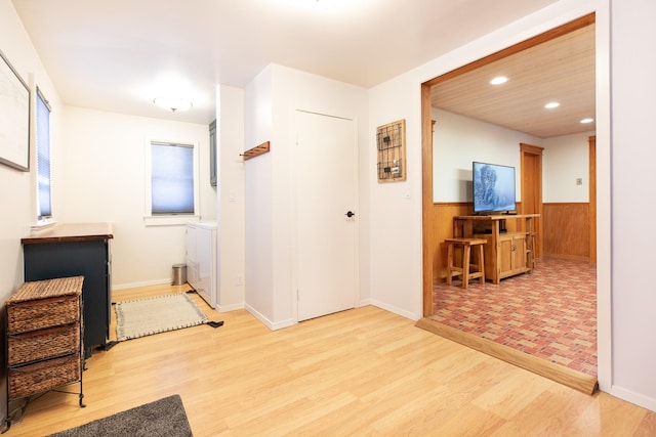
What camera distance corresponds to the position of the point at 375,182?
3359mm

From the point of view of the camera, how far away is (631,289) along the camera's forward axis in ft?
5.59

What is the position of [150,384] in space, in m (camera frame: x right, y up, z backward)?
(-1.10, -1.02, -1.96)

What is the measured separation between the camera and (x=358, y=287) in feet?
10.9

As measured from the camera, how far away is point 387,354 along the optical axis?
2.29m

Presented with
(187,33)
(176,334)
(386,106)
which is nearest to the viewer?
(187,33)

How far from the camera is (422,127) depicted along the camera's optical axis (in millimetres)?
2877

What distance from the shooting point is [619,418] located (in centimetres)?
159

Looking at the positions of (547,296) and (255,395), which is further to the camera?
(547,296)

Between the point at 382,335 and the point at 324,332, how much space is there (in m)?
0.49

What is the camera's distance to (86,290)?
2.22 meters

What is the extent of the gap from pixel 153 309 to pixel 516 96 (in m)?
4.81

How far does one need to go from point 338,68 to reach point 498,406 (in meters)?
2.78

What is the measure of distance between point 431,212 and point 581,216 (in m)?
4.63

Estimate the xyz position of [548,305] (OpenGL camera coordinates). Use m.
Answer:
(2.28, -0.90, -3.28)

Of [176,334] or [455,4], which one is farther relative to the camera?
[176,334]

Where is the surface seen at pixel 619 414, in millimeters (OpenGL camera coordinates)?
(1475, -995, -1607)

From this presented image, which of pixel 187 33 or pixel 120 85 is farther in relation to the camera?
pixel 120 85

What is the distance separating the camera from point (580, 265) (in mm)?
5359

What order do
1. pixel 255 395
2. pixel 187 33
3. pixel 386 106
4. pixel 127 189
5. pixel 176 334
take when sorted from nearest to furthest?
1. pixel 255 395
2. pixel 187 33
3. pixel 176 334
4. pixel 386 106
5. pixel 127 189

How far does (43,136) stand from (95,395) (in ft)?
7.57

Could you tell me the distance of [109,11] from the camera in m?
2.05

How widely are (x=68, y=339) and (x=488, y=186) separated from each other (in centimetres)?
491
